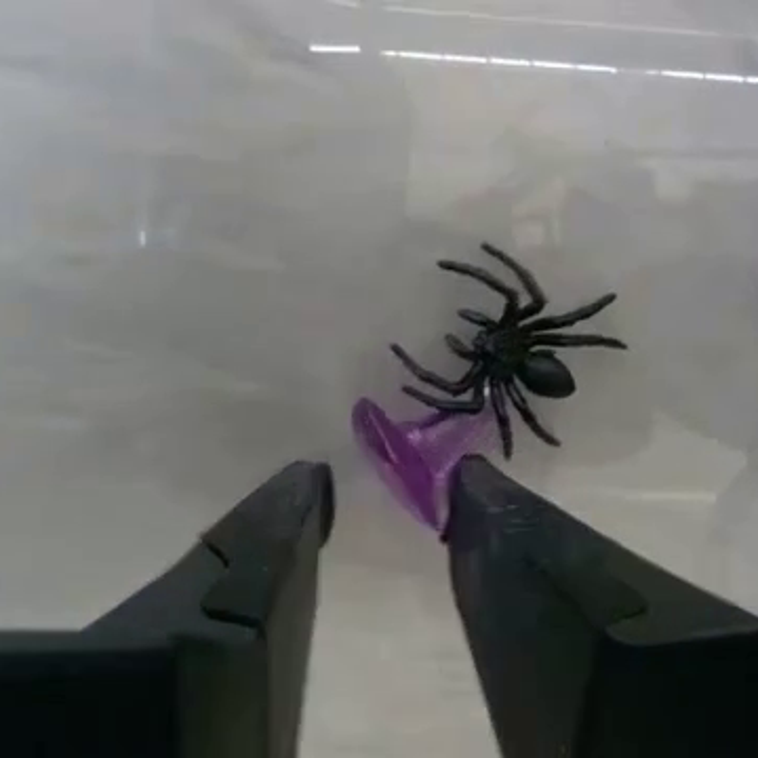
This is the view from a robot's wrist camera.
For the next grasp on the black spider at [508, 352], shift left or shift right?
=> Right.
